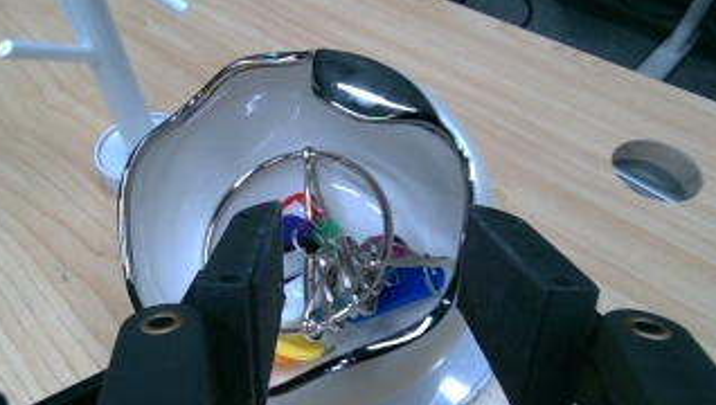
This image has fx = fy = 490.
- viewer distance to the white bowl at x=194, y=169: 20.5 cm
- viewer distance to the surface at x=275, y=187: 22.7 cm
- viewer distance to the surface at x=557, y=212: 27.8 cm
- viewer distance to the surface at x=615, y=21: 155.8 cm
- viewer distance to the surface at x=683, y=221: 27.6 cm
- viewer distance to the surface at x=91, y=311: 23.5 cm
- the surface at x=699, y=12 camera range: 132.2 cm
- the surface at x=685, y=151 distance to camera: 31.0 cm
